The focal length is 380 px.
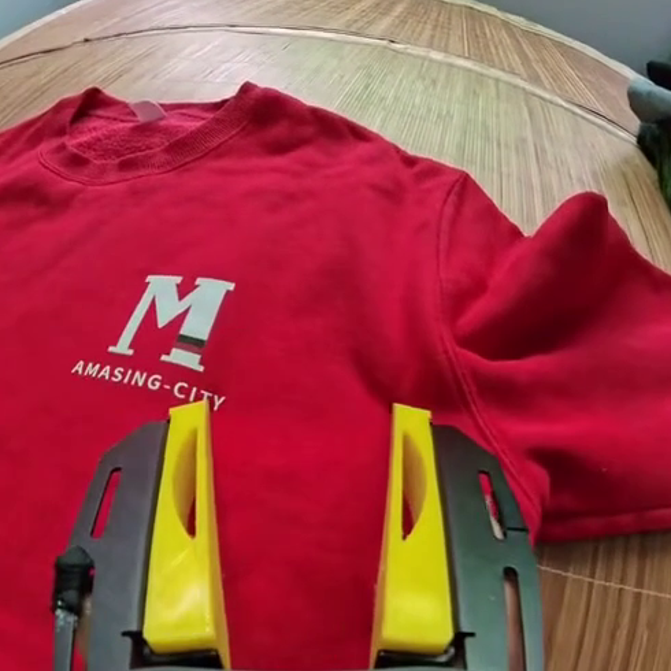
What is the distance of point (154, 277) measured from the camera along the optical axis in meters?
0.189

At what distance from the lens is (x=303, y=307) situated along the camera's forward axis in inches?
7.26

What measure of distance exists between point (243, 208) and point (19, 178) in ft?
0.644

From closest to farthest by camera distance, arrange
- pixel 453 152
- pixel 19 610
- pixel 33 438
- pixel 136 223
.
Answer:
pixel 19 610
pixel 33 438
pixel 136 223
pixel 453 152

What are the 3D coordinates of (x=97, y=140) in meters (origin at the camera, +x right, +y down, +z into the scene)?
(-0.188, -0.173, 0.261)

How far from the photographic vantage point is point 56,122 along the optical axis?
0.270m

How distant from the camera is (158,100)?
1.035 ft

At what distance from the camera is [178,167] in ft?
0.801

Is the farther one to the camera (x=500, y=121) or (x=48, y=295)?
(x=500, y=121)

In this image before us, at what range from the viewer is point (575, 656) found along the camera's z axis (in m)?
0.115

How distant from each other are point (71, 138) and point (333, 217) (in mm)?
249

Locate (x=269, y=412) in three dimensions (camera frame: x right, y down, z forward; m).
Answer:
(-0.028, 0.032, 0.155)

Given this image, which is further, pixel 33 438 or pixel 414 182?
pixel 414 182

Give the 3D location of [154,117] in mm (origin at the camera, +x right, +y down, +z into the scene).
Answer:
(-149, -199, 286)

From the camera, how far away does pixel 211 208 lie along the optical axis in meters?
0.220

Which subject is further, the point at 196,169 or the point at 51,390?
the point at 196,169

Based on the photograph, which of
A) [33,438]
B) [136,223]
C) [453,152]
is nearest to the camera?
[33,438]

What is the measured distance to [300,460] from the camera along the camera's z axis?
0.143 m

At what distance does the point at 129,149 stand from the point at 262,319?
20.2 centimetres

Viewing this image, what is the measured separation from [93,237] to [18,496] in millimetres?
156

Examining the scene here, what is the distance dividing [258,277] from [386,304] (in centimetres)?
6.6

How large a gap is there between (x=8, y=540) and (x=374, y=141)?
32.8 centimetres

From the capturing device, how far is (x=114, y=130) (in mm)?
269
